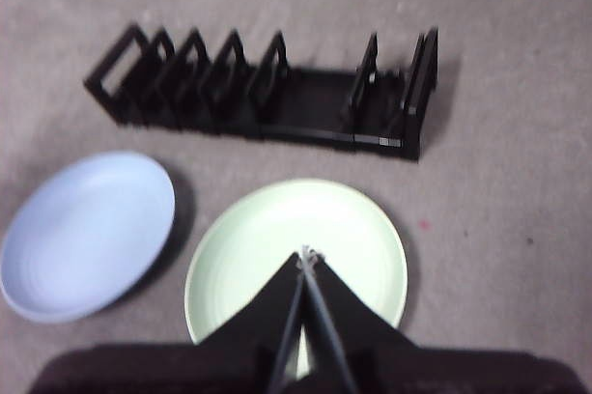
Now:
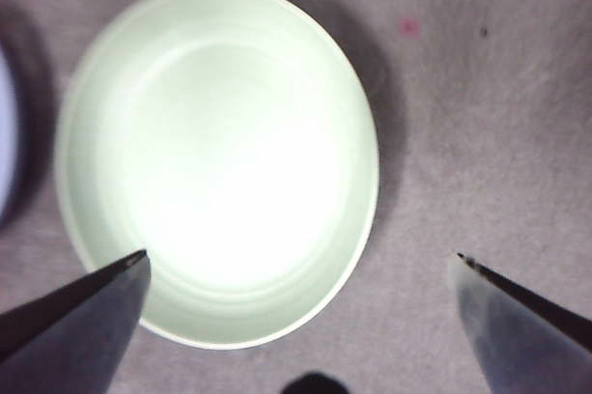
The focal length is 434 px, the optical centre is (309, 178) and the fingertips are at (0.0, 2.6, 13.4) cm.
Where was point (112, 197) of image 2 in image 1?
[213, 290]
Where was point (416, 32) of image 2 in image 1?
[429, 228]
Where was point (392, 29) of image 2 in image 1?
[416, 225]
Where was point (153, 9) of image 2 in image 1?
[278, 190]
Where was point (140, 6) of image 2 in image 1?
[269, 188]
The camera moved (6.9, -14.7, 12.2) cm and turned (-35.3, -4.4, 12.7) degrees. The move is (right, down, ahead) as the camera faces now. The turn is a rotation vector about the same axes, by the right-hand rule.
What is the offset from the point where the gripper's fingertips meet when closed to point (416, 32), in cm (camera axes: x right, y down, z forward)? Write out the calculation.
Match in image 1: (429, 228)
Lens distortion: small
Without the rotation = (429, 228) rotated by (35.3, 4.4, -12.7) degrees = (464, -101)
Parallax in y = -101 - 32 = -133 px
Pixels from centre = -101 - 178 = -279 px
Depth = (focal length · move down - pixels from centre · move ahead) / parallax = (434 · (-14.7) - (-279) · 12.2) / (-133) = (-6379.8 - (-3403.8)) / (-133) = -2976 / (-133) = 22.4 cm
Right of the camera = (x - centre x) · depth / focal length = (416 - 309) · 22.4 / 434 = 5.5 cm
Down from the camera = (y - centre y) · depth / focal length = (32 - 178) · 22.4 / 434 = -7.5 cm
Offset = (right, down, depth) - fingertips = (5.5, -7.5, 22.4) - (0.0, 2.6, 13.4) = (5.5, -10.1, 9.0) cm
Between the fingers? no
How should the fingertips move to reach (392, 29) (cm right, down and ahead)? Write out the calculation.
Match in image 1: (416, 225)
Lens distortion: small
Without the rotation = (416, 225) rotated by (35.3, 4.4, -12.7) degrees = (448, -100)
Parallax in y = -100 - 29 = -129 px
Pixels from centre = -100 - 178 = -278 px
Depth = (focal length · move down - pixels from centre · move ahead) / parallax = (434 · (-14.7) - (-278) · 12.2) / (-129) = (-6379.8 - (-3391.6)) / (-129) = -2988.2 / (-129) = 23.2 cm
Right of the camera = (x - centre x) · depth / focal length = (392 - 309) · 23.2 / 434 = 4.4 cm
Down from the camera = (y - centre y) · depth / focal length = (29 - 178) · 23.2 / 434 = -8.0 cm
Offset = (right, down, depth) - fingertips = (4.4, -8.0, 23.2) - (0.0, 2.6, 13.4) = (4.4, -10.6, 9.8) cm
Between the fingers? no
